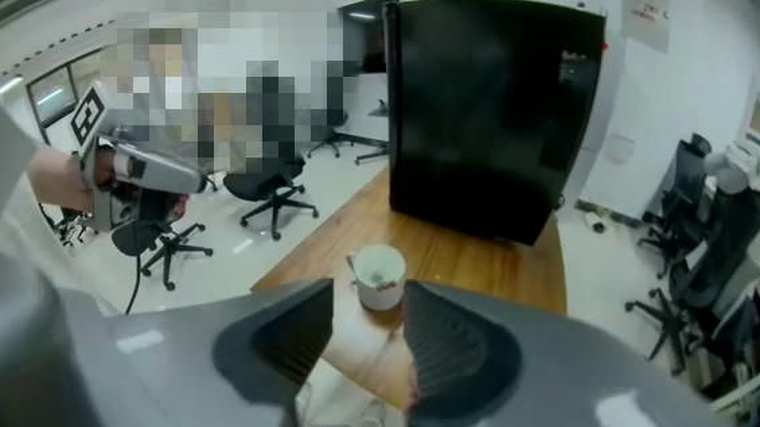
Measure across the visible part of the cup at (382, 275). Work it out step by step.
Actual size ≈ 7.9 cm
Edges: (357, 284), (406, 268)
Size in the image = √((406 − 357)² + (284 − 268)²) = 52 px
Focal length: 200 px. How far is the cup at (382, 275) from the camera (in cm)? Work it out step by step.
Depth = focal length × actual size / size in the image = 200 × 7.9 / 52 = 30.4 cm
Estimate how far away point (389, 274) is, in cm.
29.7
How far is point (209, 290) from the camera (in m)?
1.066
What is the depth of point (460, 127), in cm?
34.9
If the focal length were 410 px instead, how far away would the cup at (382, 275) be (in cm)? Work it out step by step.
Depth = focal length × actual size / size in the image = 410 × 7.9 / 52 = 62.3 cm
